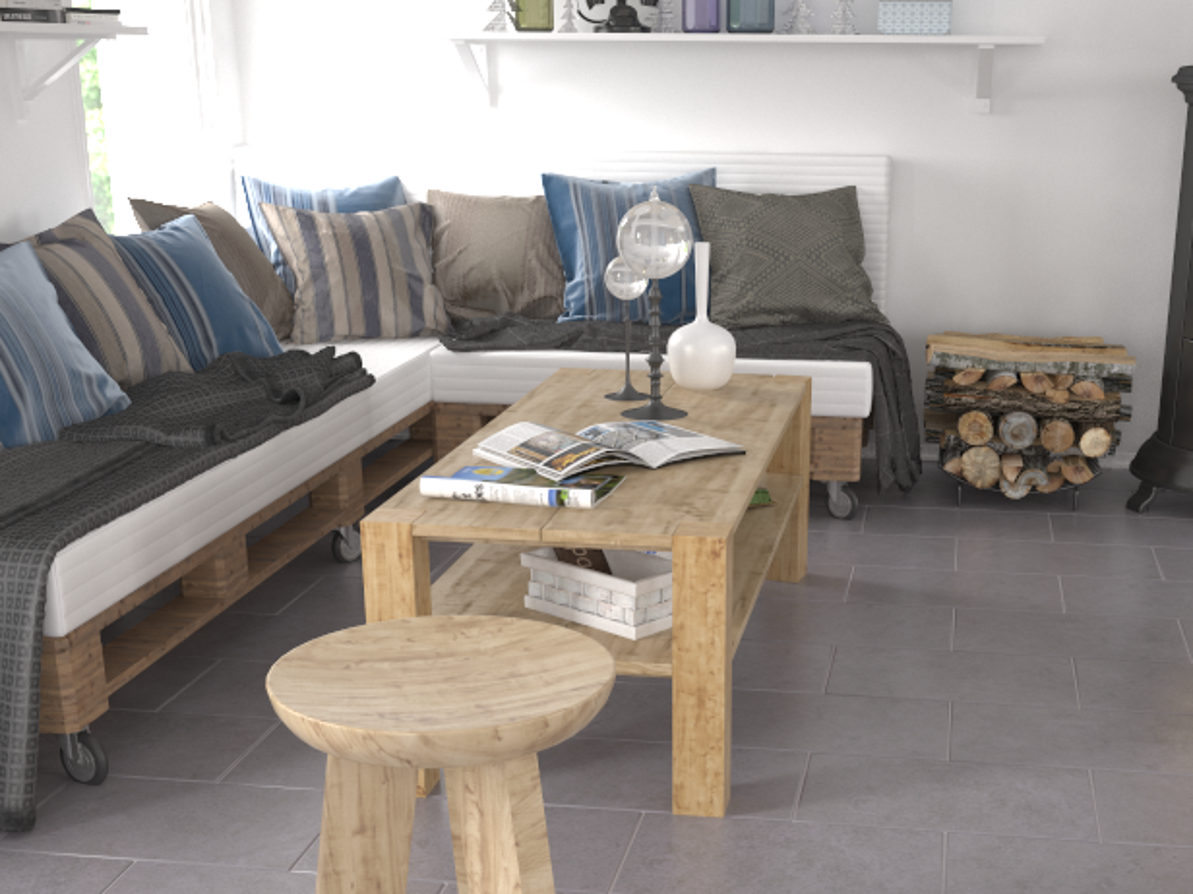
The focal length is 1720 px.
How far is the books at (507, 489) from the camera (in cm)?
298.3
